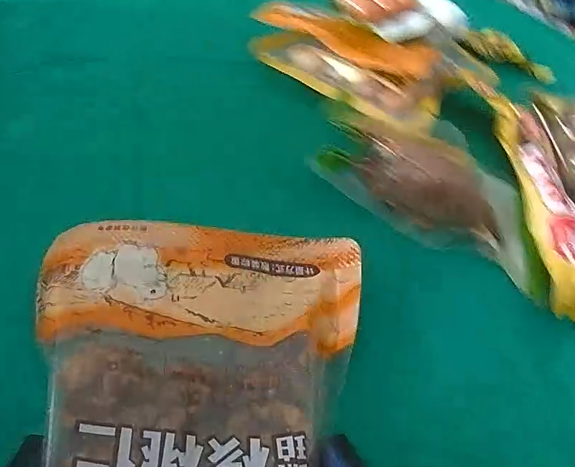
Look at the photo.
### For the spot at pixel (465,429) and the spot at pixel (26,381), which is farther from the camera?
spot at pixel (465,429)

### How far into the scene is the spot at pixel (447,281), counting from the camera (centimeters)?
17.1

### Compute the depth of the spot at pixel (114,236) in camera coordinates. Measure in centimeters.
10.8

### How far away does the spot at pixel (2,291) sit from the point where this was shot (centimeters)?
12.5

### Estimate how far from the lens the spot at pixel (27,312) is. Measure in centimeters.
12.3

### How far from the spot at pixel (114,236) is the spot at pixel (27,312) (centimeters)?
4.8

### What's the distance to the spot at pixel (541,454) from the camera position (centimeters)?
13.5

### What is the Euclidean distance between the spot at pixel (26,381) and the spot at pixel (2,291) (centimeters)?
3.5

